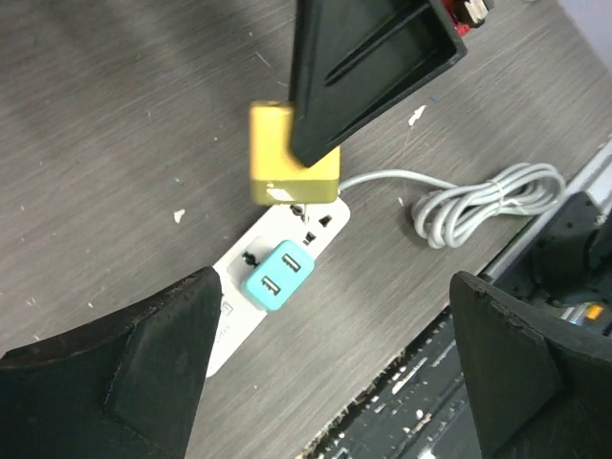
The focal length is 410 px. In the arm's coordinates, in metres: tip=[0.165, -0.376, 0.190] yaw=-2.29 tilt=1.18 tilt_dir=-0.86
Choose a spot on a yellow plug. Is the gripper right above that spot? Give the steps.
Yellow plug: pixel (286, 182)
Where the gripper would land: (280, 307)
Gap right in the image ≈ -0.012 m
Gap up in the image ≈ 0.050 m
Image right, in the arm's axes = (cos(yaw), sin(yaw)) = (cos(-2.29), sin(-2.29)) = (-0.659, -0.752)
Image up, in the arm's axes = (-sin(yaw), cos(yaw)) = (0.752, -0.659)
Move = gap right * image right + gap up * image up = -0.012 * (-0.659, -0.752) + 0.050 * (0.752, -0.659) = (0.046, -0.024) m
Target = tip + move = (0.165, -0.376) + (0.046, -0.024) = (0.211, -0.400) m
Length of the move = sqrt(0.046^2 + (-0.024)^2) = 0.052 m
Lined up (within 0.02 m)? 0.052 >= 0.02, so no
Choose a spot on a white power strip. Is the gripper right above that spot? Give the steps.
White power strip: pixel (312, 229)
Where the gripper would land: (280, 307)
Gap right in the image ≈ 0.029 m
Gap up in the image ≈ 0.063 m
Image right, in the arm's axes = (cos(yaw), sin(yaw)) = (cos(-2.29), sin(-2.29)) = (-0.659, -0.752)
Image up, in the arm's axes = (-sin(yaw), cos(yaw)) = (0.752, -0.659)
Move = gap right * image right + gap up * image up = 0.029 * (-0.659, -0.752) + 0.063 * (0.752, -0.659) = (0.028, -0.063) m
Target = tip + move = (0.165, -0.376) + (0.028, -0.063) = (0.193, -0.439) m
Length of the move = sqrt(0.028^2 + (-0.063)^2) = 0.069 m
Lined up (within 0.02 m)? 0.069 >= 0.02, so no
